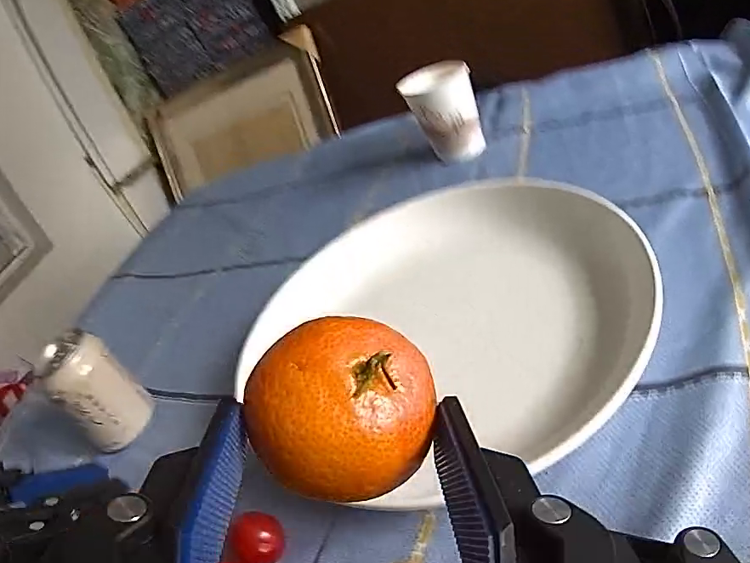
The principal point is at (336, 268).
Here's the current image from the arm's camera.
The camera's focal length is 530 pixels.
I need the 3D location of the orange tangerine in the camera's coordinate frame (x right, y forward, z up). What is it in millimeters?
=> [0, 104, -26]
